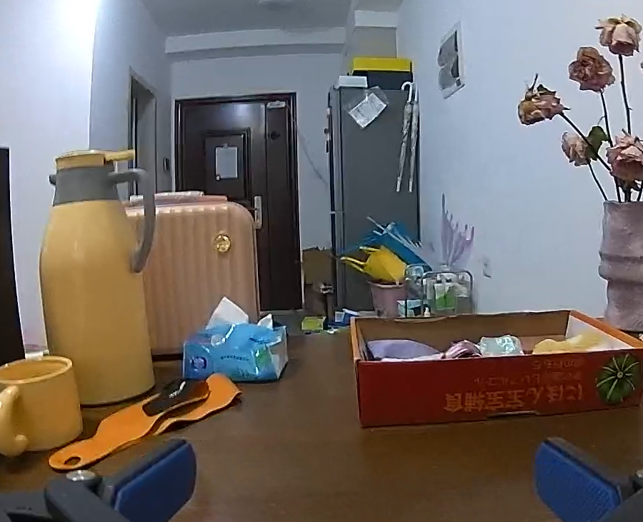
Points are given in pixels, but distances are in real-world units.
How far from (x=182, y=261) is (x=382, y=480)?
49.3cm

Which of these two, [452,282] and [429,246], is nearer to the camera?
[452,282]

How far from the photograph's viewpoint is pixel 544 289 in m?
1.689

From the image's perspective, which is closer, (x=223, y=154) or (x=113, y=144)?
(x=113, y=144)

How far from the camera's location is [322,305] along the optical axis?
4.380 meters

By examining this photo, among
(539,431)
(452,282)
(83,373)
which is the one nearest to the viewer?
(539,431)

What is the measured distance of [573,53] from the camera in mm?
1383

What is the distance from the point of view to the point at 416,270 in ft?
8.948

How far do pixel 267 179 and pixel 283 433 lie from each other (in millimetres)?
4680

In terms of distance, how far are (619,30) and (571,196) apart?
2.791 feet

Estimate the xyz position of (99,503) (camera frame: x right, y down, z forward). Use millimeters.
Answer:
(-39, 40, 79)

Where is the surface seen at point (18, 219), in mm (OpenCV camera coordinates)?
(-1778, -278, 2764)

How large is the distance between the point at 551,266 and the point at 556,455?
1658mm

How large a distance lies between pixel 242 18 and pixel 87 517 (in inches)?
189.29

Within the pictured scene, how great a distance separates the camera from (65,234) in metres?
0.591

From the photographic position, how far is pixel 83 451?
1.511 ft

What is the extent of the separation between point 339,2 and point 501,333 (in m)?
3.984

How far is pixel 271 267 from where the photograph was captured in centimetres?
512.8

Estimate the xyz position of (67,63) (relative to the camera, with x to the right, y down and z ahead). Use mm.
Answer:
(-1501, -1183, 2739)

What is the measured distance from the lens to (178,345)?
31.37 inches

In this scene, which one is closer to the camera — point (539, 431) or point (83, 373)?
point (539, 431)

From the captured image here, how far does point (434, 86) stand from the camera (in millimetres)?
2915

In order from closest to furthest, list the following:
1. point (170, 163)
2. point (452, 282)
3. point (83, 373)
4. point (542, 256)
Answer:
1. point (83, 373)
2. point (542, 256)
3. point (452, 282)
4. point (170, 163)
